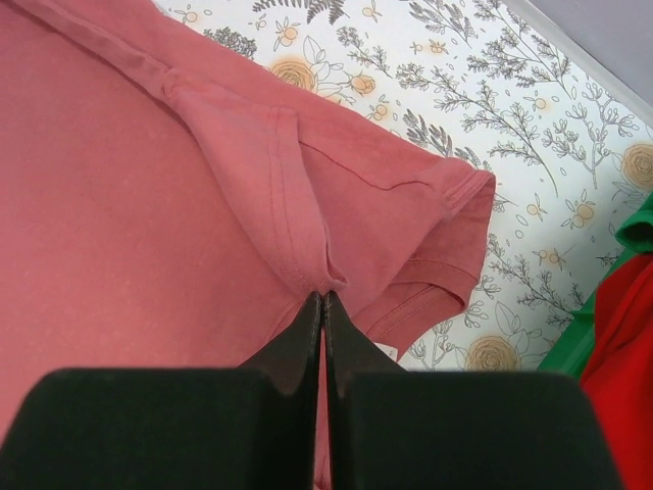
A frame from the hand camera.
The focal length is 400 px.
(1) What's the depth to the point at (x=626, y=448) in cm? Reply in plain English.
Solution: Relative to the camera, the point at (x=626, y=448) sits at a depth of 17.7 cm.
(2) Of the point at (x=205, y=148) and the point at (x=30, y=433), which sits deeper in the scene? Reply in plain English.
Solution: Between the point at (x=30, y=433) and the point at (x=205, y=148), the one that lies farther from the camera is the point at (x=205, y=148).
(3) Identify whichever of the point at (x=214, y=337) and the point at (x=476, y=54) lies farther from the camera. Reply in plain English.
Solution: As for the point at (x=214, y=337) and the point at (x=476, y=54), the farther away is the point at (x=476, y=54).
